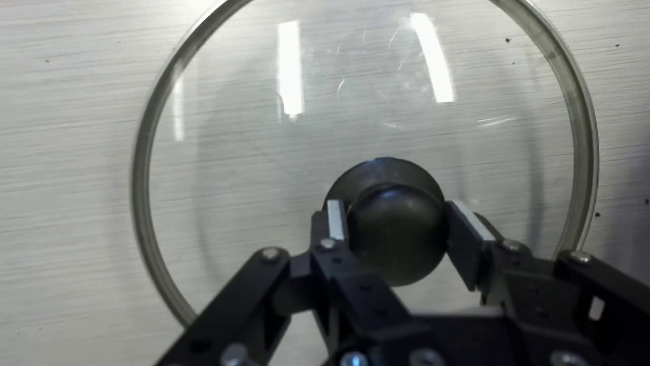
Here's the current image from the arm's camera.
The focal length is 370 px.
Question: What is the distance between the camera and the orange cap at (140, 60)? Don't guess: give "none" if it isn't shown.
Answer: none

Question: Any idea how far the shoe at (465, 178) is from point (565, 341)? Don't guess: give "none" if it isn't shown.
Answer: none

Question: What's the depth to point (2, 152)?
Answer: 25.0 centimetres

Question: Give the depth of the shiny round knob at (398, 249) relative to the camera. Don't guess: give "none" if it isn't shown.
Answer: 15.5 centimetres

